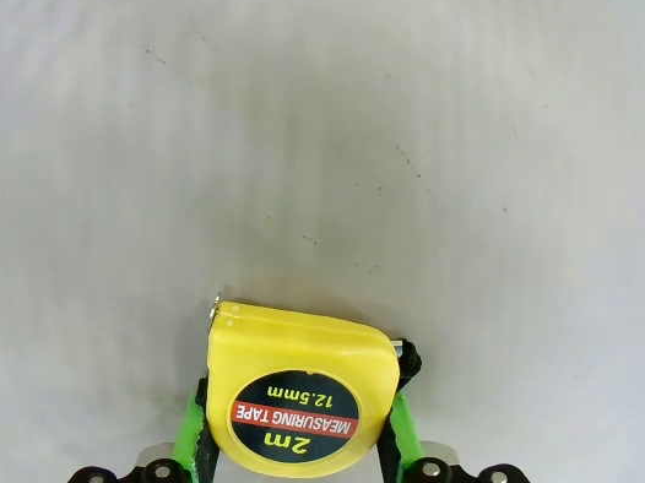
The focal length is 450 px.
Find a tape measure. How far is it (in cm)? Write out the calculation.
Pixel: (302, 384)
Edges: (209, 382), (388, 410)
Apparent size = √((388 − 209)² + (410 − 382)²) = 181 px
Actual size ≈ 5.1 cm
Distance from the camera = focal length × actual size / apparent size = 450 × 5.1 / 181 = 12.7 cm
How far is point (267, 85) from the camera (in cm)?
11.5
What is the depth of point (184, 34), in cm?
10.8
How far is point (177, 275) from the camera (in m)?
0.14
